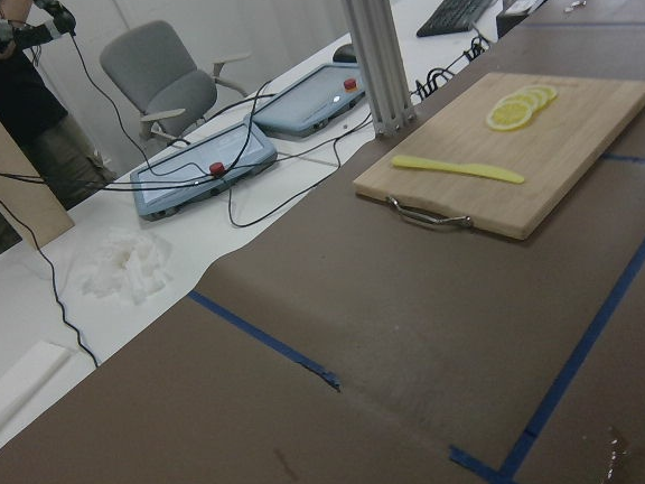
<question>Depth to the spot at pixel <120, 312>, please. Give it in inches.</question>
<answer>about 31.8 inches</answer>
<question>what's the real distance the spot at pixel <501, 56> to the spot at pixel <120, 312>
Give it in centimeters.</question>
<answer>about 75.1 centimeters</answer>
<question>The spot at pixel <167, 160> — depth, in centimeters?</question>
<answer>about 114.3 centimeters</answer>
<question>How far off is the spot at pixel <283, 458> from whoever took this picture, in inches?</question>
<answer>about 16.2 inches</answer>
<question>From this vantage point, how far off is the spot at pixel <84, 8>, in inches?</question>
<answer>about 86.5 inches</answer>
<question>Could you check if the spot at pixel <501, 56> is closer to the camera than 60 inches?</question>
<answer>yes</answer>
